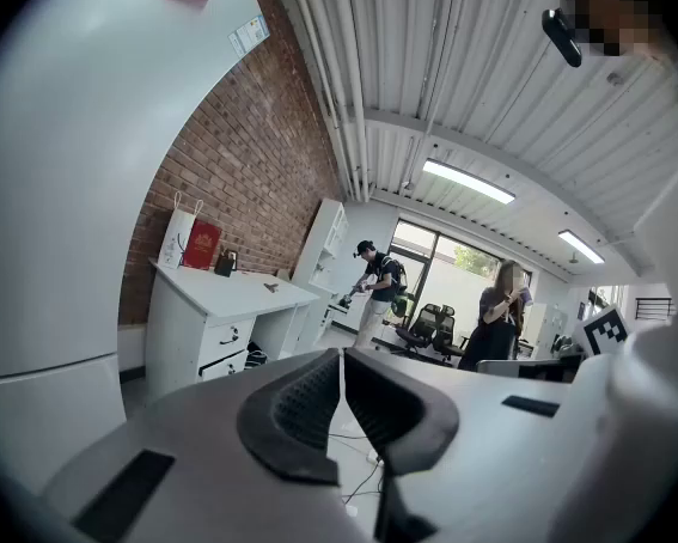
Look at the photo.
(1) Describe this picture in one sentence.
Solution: A wide-angle view past a gripper with dark jaws shows a bright room with a white desk, black office chairs and two people standing near a large window.
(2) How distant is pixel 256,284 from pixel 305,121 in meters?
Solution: 1.51 m
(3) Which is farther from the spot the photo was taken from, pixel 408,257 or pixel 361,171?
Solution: Pixel 408,257
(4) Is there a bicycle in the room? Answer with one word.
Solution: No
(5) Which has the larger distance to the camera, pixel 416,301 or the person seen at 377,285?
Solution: Pixel 416,301
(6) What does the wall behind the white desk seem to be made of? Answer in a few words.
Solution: Reddish-brown brick
